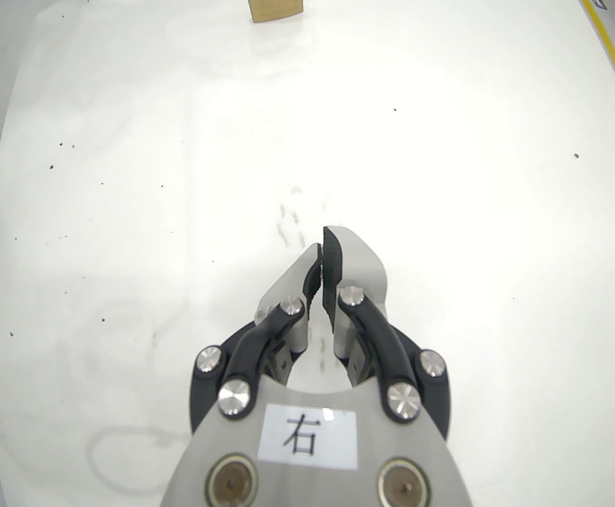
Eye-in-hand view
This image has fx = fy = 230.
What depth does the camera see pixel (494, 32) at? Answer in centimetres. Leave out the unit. 18.1
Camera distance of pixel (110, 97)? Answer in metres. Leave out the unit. 0.176
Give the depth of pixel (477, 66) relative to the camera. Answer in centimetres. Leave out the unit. 17.5
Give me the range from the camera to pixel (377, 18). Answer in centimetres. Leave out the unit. 18.2
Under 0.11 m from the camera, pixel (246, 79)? no
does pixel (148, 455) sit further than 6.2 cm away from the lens yes
